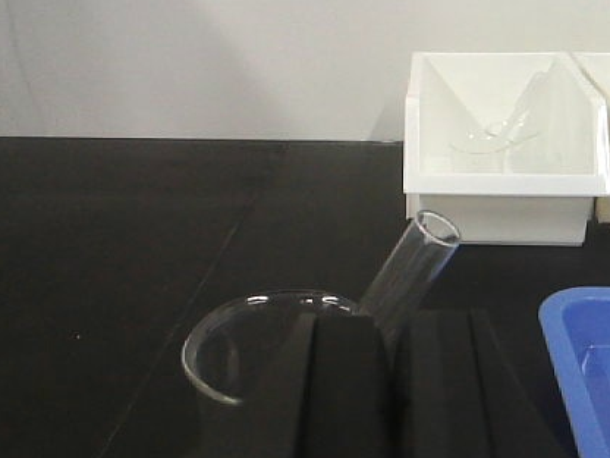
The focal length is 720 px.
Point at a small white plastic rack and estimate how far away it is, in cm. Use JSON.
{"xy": [527, 190], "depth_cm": 53.2}
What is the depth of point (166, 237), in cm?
60.0
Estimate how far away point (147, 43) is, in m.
0.81
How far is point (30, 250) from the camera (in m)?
0.58
